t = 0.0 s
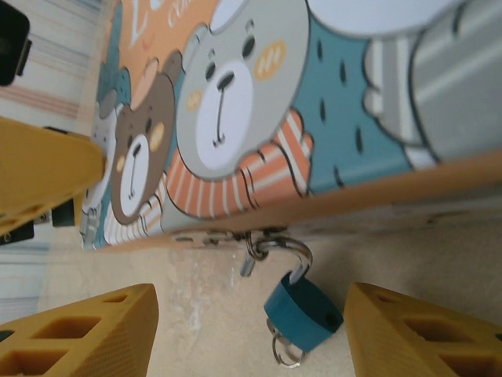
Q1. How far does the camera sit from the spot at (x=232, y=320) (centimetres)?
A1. around 16.1 cm

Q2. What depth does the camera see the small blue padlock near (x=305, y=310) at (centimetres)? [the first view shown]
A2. around 10.5 cm

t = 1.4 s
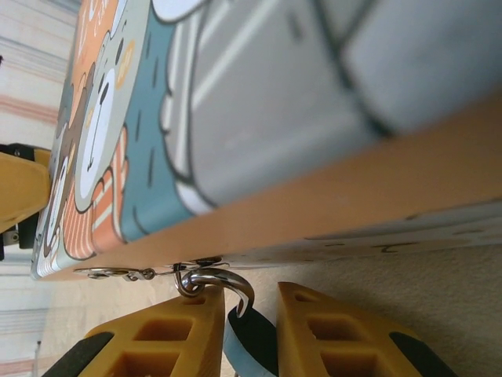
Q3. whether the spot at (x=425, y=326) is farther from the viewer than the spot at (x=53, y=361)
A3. nope

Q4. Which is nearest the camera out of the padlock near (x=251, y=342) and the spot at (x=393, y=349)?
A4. the spot at (x=393, y=349)

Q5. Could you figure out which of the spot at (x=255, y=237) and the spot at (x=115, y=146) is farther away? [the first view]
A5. the spot at (x=115, y=146)

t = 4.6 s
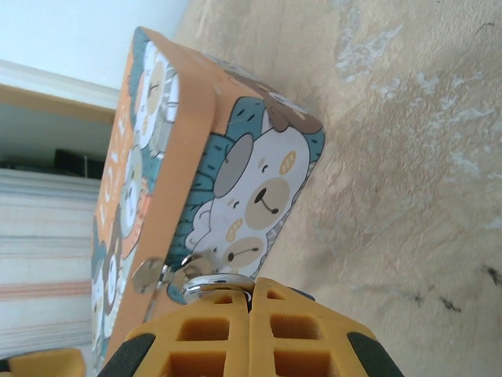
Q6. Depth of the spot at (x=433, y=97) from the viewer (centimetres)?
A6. around 10.3 cm

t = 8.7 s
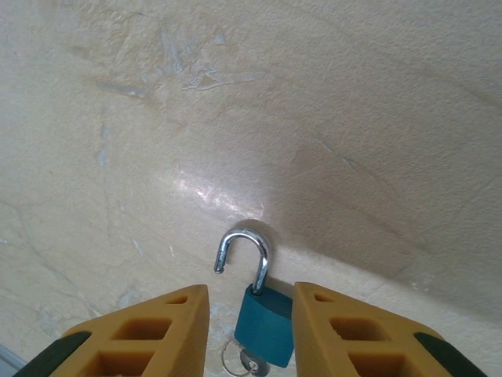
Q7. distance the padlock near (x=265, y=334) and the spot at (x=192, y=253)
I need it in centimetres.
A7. around 4.4 cm

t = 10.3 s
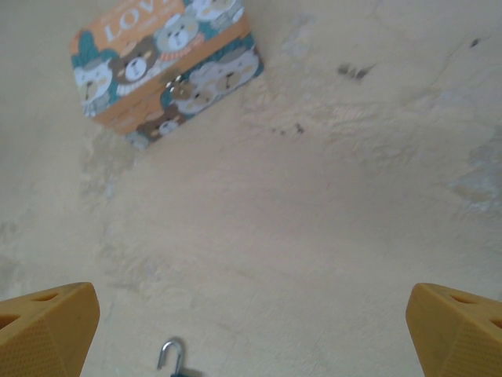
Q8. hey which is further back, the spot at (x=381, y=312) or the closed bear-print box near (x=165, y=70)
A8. the closed bear-print box near (x=165, y=70)

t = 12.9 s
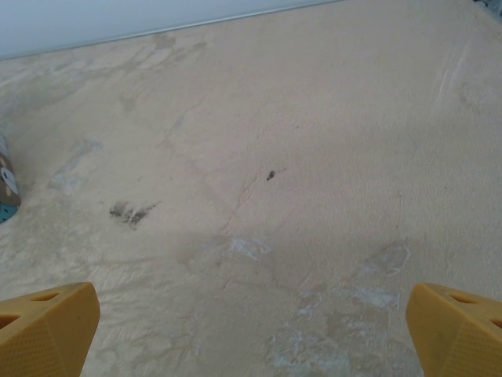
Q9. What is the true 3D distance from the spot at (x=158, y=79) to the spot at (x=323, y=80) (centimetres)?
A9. around 16.2 cm

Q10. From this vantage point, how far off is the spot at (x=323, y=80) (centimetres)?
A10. around 26.7 cm

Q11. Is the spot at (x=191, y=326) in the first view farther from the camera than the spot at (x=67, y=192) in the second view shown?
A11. yep

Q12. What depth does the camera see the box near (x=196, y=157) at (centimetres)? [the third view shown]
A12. around 11.5 cm

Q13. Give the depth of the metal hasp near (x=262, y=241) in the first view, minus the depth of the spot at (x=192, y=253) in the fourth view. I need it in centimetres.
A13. -4.0 cm

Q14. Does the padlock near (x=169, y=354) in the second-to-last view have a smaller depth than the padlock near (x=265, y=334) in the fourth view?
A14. nope

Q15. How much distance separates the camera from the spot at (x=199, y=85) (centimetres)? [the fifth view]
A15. around 30.3 cm

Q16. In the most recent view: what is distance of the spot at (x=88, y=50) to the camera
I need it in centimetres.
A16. around 37.9 cm

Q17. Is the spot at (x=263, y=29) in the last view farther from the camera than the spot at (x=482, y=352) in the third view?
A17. yep

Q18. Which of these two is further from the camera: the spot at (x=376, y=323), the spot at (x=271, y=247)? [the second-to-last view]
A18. the spot at (x=271, y=247)

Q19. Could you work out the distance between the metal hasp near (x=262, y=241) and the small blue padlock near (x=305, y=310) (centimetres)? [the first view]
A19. around 3.3 cm

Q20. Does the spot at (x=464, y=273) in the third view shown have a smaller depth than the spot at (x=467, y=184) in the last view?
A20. yep

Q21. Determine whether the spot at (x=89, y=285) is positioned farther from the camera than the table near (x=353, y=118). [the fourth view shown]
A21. yep

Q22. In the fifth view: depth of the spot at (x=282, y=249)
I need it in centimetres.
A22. around 25.6 cm

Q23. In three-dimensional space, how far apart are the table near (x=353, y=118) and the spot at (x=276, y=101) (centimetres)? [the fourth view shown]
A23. around 2.5 cm

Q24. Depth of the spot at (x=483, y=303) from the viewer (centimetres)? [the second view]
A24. around 6.5 cm

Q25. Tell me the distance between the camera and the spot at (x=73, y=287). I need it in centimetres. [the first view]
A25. around 41.3 cm

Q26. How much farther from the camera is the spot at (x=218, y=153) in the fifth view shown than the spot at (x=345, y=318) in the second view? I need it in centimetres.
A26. 23.8 cm

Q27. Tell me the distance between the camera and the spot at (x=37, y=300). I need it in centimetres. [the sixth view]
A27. around 8.0 cm

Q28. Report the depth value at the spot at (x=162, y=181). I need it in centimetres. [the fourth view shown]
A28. around 12.7 cm

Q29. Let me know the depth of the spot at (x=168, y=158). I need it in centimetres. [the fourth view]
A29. around 12.3 cm

